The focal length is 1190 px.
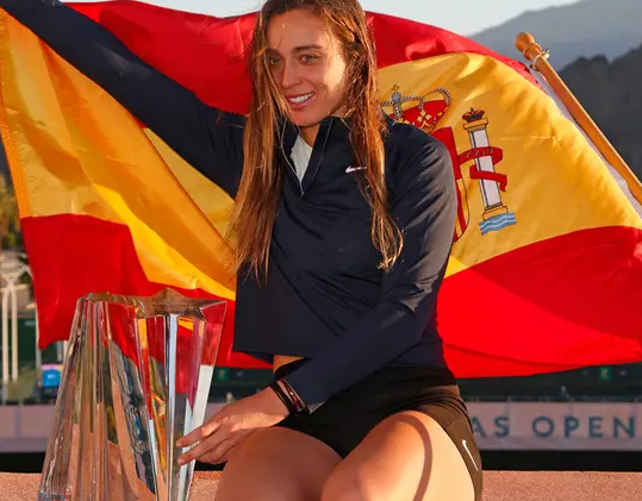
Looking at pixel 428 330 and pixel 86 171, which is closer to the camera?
pixel 428 330

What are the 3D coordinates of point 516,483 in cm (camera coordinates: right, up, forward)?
(62, -74, 378)

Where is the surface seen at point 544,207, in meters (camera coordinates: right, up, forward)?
(0.78, 0.15, 4.16)

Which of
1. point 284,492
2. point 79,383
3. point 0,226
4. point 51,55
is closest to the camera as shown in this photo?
point 284,492

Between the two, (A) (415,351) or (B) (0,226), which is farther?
(B) (0,226)

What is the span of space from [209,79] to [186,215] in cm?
51

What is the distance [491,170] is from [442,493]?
1804 mm

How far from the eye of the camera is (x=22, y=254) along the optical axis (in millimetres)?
52909

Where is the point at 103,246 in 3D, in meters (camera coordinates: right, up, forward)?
(-0.72, 0.01, 3.93)

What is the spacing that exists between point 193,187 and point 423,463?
1910mm

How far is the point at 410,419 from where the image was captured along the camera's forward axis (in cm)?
259

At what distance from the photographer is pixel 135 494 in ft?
9.59

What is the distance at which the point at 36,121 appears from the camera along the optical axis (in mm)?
3958

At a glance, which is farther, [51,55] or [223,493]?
[51,55]

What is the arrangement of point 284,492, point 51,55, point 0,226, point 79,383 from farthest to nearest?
point 0,226 > point 51,55 > point 79,383 > point 284,492

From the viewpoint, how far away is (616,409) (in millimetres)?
18918

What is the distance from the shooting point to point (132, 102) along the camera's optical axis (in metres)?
3.40

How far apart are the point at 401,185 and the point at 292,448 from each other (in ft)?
2.19

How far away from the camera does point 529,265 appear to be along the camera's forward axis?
4.13 meters

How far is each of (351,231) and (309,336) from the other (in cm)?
27

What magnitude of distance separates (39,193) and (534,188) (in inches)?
66.8

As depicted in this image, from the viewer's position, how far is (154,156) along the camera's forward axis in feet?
12.9

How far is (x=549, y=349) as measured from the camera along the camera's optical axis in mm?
4022
